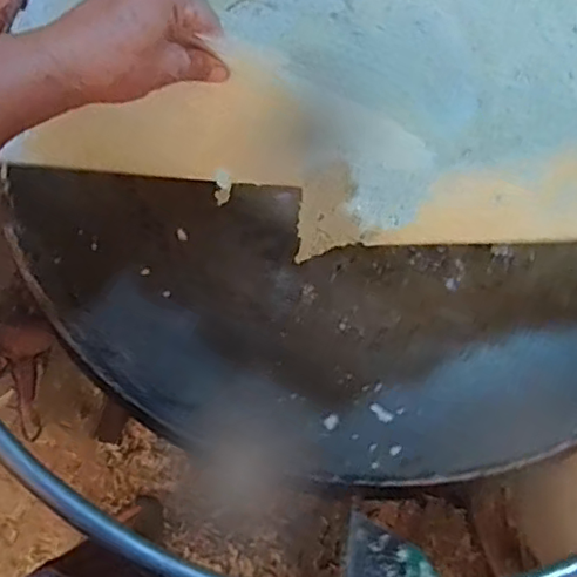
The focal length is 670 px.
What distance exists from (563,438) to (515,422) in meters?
0.033

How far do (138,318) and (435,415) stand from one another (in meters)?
0.231

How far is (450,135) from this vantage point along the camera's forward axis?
0.536 m

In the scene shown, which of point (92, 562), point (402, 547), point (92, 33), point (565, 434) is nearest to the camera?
point (92, 33)

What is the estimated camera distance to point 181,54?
15.33 inches

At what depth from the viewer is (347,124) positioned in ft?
1.791

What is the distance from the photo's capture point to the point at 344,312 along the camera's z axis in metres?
0.508

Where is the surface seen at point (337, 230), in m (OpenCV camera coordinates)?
(0.038, -0.046, 0.522)

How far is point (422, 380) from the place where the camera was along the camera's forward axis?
49.6 cm

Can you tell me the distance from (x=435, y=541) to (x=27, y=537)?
763mm

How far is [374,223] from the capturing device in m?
0.520

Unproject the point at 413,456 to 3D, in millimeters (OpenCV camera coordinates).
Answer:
(88, 118, 485)

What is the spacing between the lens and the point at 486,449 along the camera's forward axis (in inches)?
19.02

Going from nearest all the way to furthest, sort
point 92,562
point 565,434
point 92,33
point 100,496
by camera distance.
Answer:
1. point 92,33
2. point 565,434
3. point 92,562
4. point 100,496

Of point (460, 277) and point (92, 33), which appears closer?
point (92, 33)

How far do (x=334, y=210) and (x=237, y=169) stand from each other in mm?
85

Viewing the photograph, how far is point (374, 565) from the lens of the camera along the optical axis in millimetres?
416

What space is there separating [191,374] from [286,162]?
0.183 meters

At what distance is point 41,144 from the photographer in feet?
1.630

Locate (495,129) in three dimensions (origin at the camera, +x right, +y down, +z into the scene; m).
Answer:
(0.167, -0.129, 0.537)

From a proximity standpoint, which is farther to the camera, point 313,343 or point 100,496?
point 100,496

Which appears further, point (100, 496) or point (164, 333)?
point (100, 496)

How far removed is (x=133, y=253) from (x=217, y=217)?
0.072m
